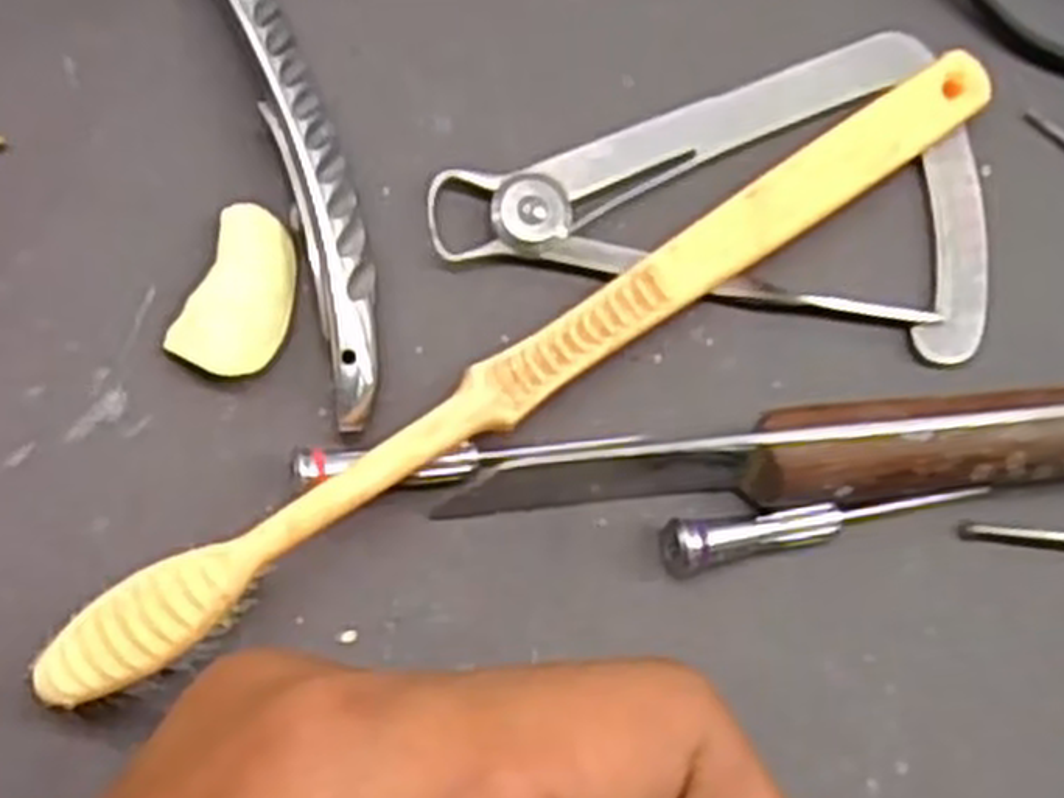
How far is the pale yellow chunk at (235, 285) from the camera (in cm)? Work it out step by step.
Edges: (275, 216), (204, 373)
True span across the line of sight: about 2.8 cm
Apparent span = sqrt((275 - 204)^2 + (373 - 216)^2) = 172 px
Focal length: about 1230 px
Distance from the camera = focal length * true span / apparent span = 1230 * 2.8 / 172 = 20.0 cm
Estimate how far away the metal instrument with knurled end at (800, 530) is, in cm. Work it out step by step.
Edges: (661, 528), (988, 492)
True span across the line of sight: about 5.6 cm
Apparent span = sqrt((988 - 661)^2 + (528 - 492)^2) = 329 px
Distance from the camera = focal length * true span / apparent span = 1230 * 5.6 / 329 = 20.9 cm
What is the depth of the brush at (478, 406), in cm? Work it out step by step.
Edges: (34, 695), (980, 63)
True span across the line of sight: about 18.3 cm
Apparent span = sqrt((980 - 34)^2 + (695 - 63)^2) = 1138 px
Distance from the camera = focal length * true span / apparent span = 1230 * 18.3 / 1138 = 19.8 cm
